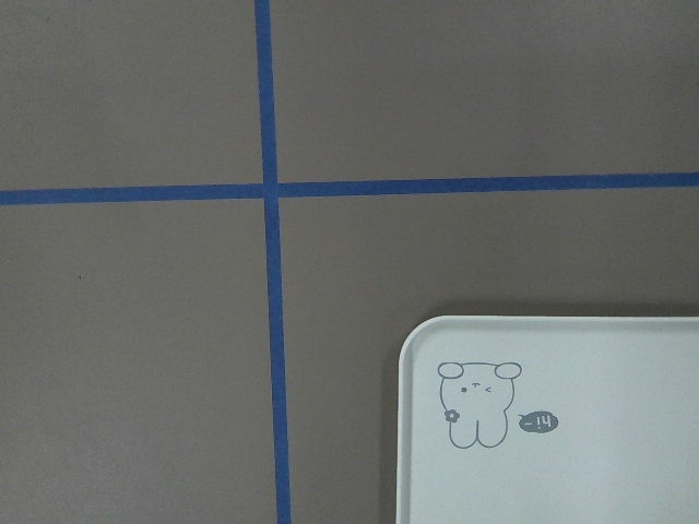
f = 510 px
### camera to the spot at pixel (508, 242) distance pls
0.357 m

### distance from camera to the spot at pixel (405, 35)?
0.345 m

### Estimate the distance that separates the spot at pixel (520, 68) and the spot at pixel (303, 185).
0.170 m

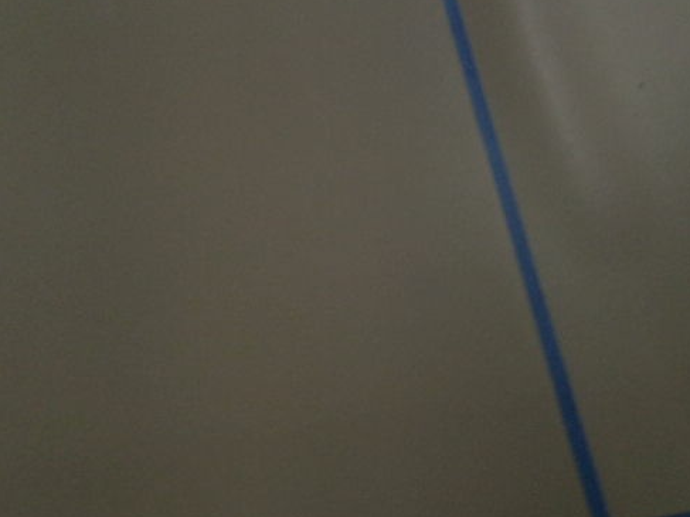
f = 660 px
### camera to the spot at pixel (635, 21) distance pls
0.493 m

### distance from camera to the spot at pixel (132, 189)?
0.401 m

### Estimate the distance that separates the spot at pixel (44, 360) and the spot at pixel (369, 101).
0.251 m

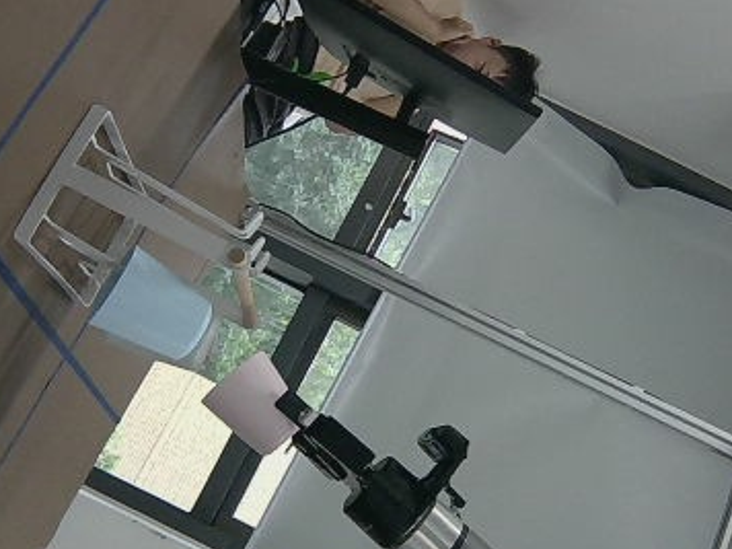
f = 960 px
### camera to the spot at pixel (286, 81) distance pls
1.313 m

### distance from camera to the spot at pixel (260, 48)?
1.490 m

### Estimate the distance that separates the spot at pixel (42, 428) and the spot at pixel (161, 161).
0.328 m

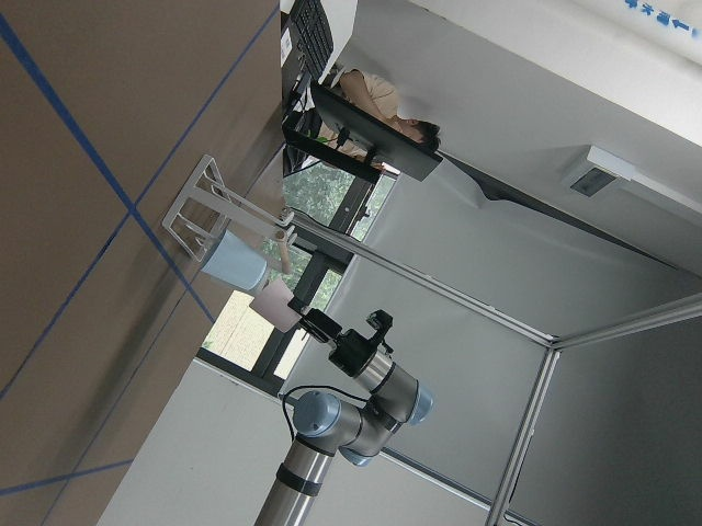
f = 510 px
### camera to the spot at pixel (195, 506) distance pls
2.200 m

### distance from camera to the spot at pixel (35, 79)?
0.405 m

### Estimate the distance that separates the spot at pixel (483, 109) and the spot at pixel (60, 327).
2.417 m

